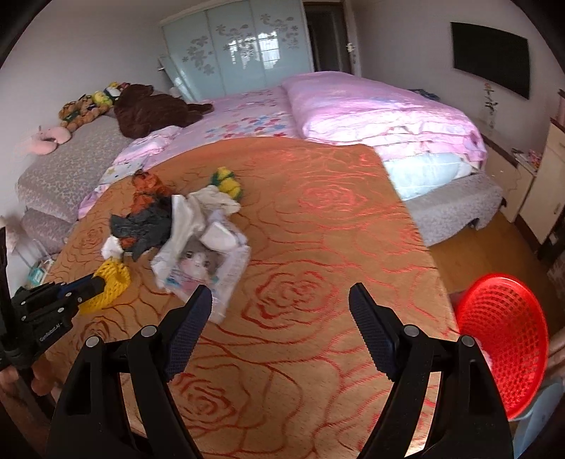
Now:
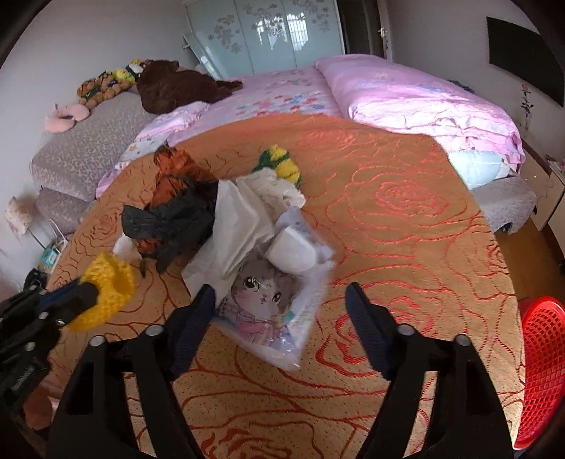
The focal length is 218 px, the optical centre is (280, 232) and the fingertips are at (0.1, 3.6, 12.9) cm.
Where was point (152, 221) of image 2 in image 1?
[129, 225]
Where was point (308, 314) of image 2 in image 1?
[230, 281]
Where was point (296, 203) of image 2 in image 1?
[231, 209]
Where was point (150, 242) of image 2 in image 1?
[128, 240]
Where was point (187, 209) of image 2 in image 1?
[152, 217]
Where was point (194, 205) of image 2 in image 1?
[157, 214]
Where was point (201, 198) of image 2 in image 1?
[164, 209]
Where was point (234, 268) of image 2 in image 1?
[180, 248]
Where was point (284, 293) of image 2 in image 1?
[211, 262]
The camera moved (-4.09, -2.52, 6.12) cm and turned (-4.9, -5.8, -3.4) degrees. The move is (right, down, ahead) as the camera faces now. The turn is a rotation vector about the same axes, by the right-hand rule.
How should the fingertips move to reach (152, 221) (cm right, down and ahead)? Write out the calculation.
Match in image 1: (129, 225)
Lens distortion: too large to triangulate
Estimated depth ≈ 13.0 cm
Right of the camera ≈ -8.7 cm
Down from the camera ≈ -0.8 cm
From the fingertips = (right, down, depth) - fingertips = (-8.7, -0.8, 13.0) - (0.1, 3.6, 12.9) = (-8.8, -4.4, 0.1) cm
Between the fingers? no
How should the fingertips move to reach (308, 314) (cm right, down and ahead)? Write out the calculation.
Match in image 1: (230, 281)
Lens distortion: too large to triangulate
Estimated depth ≈ 11.9 cm
Right of the camera ≈ 1.6 cm
Down from the camera ≈ 4.7 cm
From the fingertips = (right, down, depth) - fingertips = (1.6, 4.7, 11.9) - (0.1, 3.6, 12.9) = (1.5, 1.1, -1.0) cm
Between the fingers? yes
